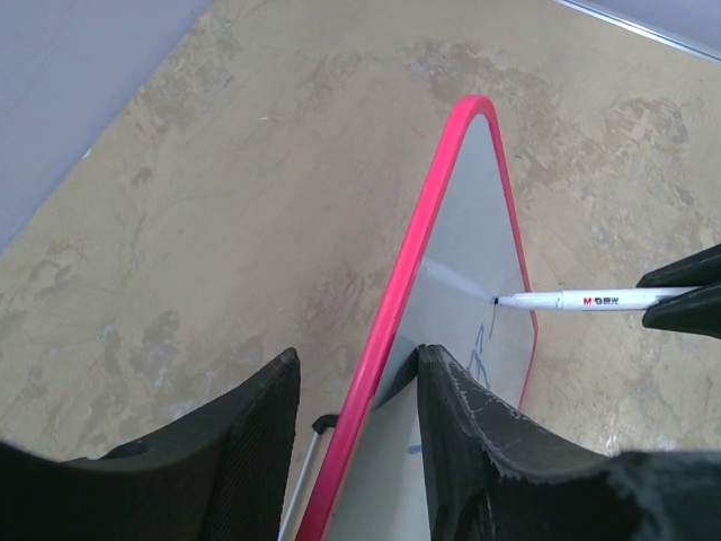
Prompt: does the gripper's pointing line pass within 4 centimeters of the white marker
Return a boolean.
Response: False

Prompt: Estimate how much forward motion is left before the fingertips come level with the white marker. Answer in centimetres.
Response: Approximately 5.7 centimeters.

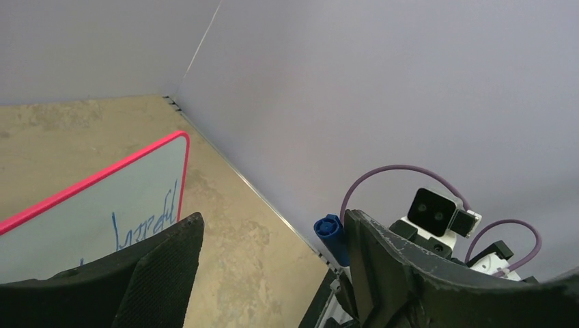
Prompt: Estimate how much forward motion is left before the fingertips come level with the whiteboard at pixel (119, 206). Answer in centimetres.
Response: Approximately 7.1 centimeters.

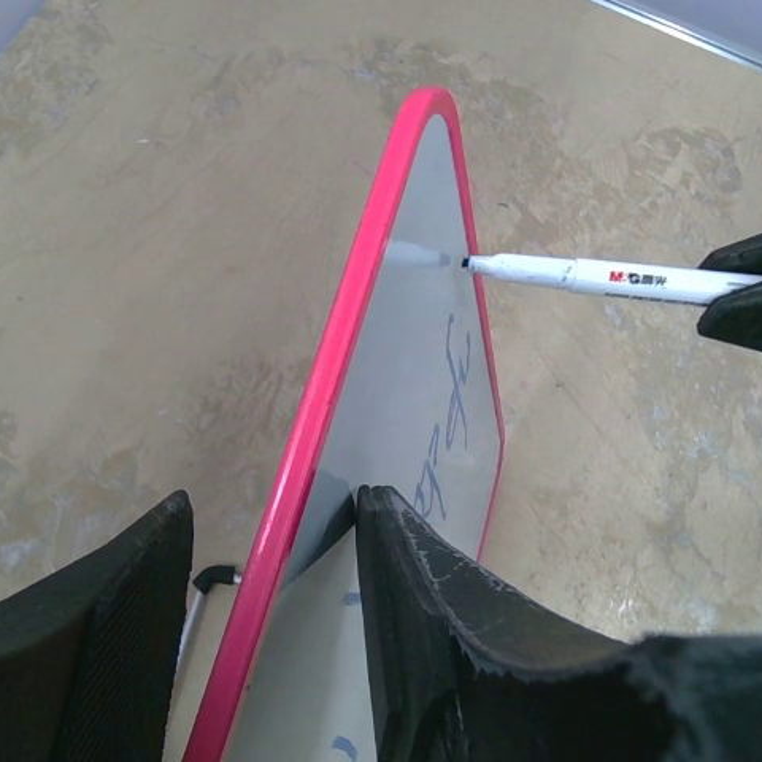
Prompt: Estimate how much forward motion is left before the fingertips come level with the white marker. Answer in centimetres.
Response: Approximately 6.6 centimeters.

